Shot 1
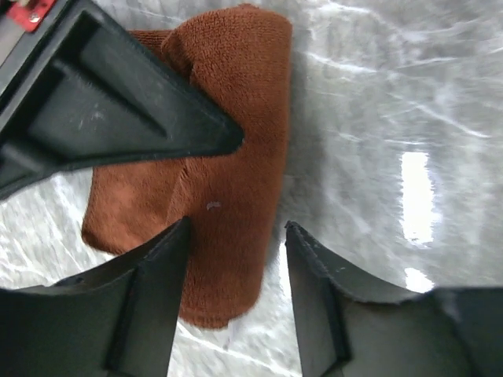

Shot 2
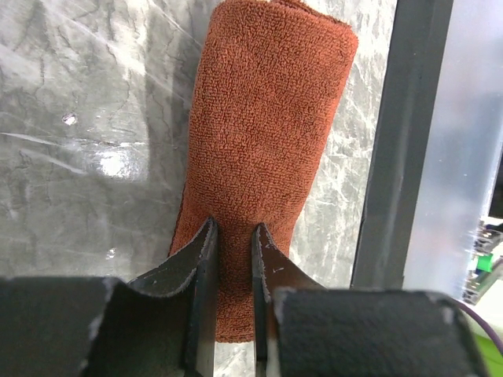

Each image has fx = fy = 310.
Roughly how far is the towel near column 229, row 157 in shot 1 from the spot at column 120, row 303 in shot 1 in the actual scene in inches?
3.6in.
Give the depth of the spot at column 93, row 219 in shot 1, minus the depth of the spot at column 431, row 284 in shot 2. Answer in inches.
-11.1in.
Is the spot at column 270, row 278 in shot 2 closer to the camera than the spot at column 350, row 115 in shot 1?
Yes.
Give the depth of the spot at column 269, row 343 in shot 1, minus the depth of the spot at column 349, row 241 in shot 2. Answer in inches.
-3.5in.
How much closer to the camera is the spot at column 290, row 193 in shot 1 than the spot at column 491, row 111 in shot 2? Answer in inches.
14.1in.
